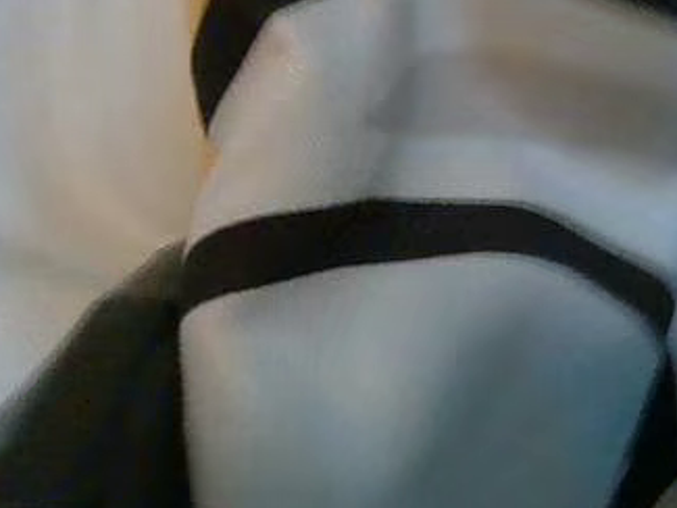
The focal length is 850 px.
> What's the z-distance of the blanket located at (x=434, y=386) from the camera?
Roughly 7 cm
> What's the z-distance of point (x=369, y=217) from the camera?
Roughly 7 cm
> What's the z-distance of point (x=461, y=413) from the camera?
Roughly 8 cm
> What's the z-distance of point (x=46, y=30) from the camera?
Roughly 11 cm
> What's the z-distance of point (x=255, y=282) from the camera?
Roughly 7 cm
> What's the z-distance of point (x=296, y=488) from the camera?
Roughly 7 cm
